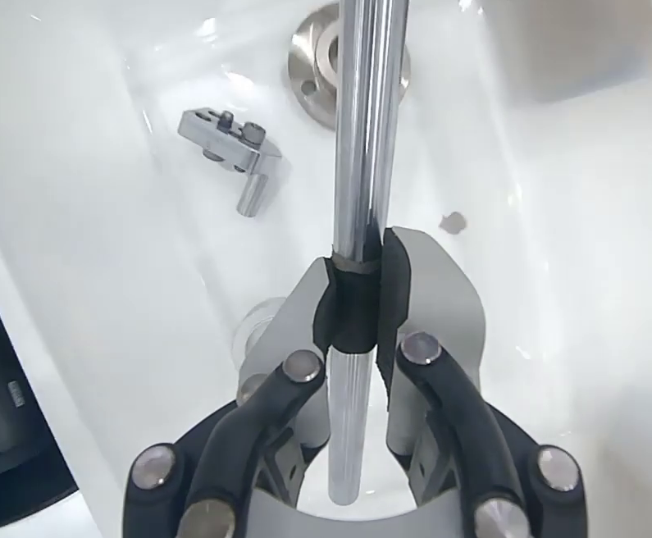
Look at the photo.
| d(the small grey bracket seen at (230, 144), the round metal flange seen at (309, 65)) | 5 cm |
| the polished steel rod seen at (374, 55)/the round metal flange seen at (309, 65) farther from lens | the round metal flange |
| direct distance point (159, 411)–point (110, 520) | 7 cm |
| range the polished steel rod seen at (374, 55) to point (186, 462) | 9 cm |
